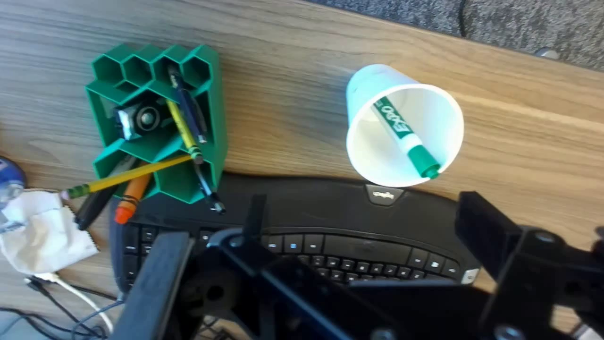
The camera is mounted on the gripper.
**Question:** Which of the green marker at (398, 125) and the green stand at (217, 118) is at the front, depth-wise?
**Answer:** The green marker.

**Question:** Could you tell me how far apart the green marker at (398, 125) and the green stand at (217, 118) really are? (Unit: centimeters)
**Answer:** Roughly 15.9 cm.

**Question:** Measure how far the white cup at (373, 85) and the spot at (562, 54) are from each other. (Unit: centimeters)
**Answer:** Roughly 111.4 cm.

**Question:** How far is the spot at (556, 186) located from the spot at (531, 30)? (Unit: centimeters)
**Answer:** Roughly 82.9 cm.

